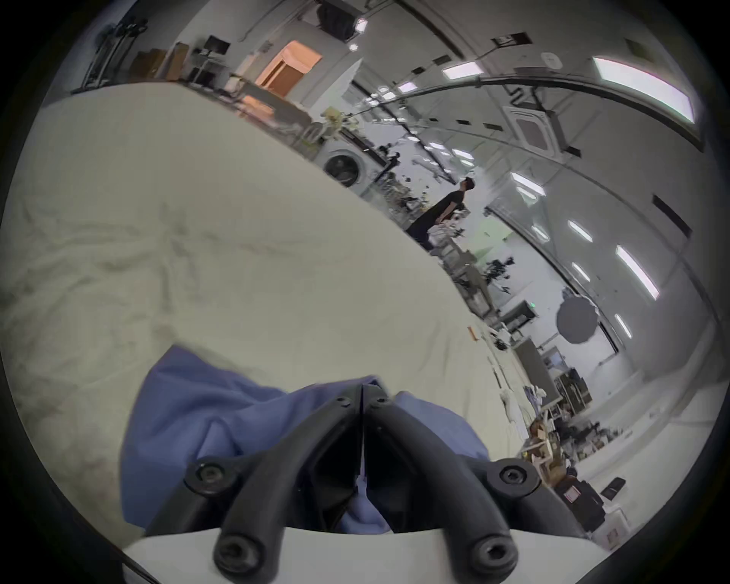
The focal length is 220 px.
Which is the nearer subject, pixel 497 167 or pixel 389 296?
pixel 389 296

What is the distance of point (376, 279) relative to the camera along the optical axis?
51.2cm

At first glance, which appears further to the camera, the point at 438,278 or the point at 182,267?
the point at 438,278

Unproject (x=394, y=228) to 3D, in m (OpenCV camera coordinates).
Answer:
(0.146, -0.327, 1.070)

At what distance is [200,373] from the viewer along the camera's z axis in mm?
117

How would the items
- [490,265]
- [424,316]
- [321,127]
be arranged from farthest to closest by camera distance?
[490,265], [321,127], [424,316]

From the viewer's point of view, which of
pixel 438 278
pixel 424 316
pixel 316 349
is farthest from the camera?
pixel 438 278

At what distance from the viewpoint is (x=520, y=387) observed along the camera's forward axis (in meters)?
1.740

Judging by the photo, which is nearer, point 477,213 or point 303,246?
point 303,246

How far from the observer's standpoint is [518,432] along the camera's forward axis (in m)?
0.560

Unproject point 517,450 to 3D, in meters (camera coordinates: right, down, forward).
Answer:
(0.498, 0.521, 0.461)

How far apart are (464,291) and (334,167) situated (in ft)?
6.669

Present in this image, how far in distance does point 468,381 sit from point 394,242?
1.996 ft

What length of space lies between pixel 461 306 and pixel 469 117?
385.71 inches

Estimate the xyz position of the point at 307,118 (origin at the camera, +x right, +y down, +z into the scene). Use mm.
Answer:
(-488, -1446, 1368)

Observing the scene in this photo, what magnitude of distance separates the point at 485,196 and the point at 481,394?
810.8 centimetres

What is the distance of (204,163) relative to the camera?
0.977 feet

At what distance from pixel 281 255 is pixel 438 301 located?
0.629 m

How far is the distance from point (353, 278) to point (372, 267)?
0.117 m

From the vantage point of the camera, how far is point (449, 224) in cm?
506.1

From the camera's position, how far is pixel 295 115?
134.0 cm

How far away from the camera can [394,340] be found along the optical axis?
0.394 metres

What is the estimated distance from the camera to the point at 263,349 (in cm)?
19.9
